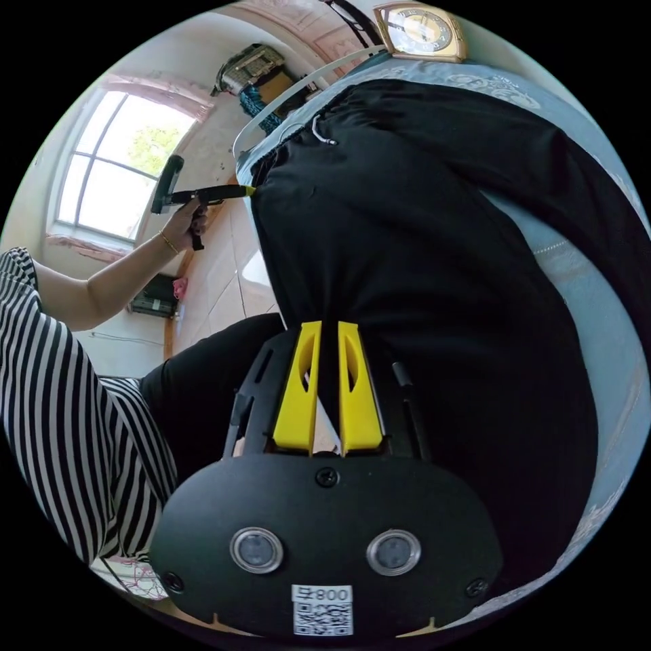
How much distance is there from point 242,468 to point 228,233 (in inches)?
90.15

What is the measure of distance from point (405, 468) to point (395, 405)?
2.8cm

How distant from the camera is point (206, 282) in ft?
6.159

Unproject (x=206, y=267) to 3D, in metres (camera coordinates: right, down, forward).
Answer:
(-1.472, -0.766, 1.966)

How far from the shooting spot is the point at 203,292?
188.8 centimetres

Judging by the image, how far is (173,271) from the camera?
2.675 metres

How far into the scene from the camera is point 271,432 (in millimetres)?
61

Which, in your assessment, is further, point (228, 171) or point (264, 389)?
point (228, 171)

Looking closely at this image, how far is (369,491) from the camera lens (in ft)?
0.132

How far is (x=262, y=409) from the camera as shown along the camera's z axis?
0.067 m

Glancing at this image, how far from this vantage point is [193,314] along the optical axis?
2008 mm

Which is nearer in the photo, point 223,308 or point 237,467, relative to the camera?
point 237,467

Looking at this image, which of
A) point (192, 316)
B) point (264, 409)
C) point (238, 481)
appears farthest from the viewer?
point (192, 316)

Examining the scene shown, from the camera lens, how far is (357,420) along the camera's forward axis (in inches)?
2.59

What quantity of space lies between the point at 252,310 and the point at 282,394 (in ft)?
3.960

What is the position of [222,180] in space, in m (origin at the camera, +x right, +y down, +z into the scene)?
(-1.396, -1.991, 1.811)

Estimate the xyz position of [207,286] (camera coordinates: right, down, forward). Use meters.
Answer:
(-1.340, -0.490, 1.838)

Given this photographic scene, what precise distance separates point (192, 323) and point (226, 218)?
1362mm

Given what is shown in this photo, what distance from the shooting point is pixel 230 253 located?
62.39 inches

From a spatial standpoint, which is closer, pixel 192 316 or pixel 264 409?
pixel 264 409

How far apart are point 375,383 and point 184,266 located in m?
3.776

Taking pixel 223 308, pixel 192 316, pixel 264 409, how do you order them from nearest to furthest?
pixel 264 409, pixel 223 308, pixel 192 316

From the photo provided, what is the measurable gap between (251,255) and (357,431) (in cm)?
153.4
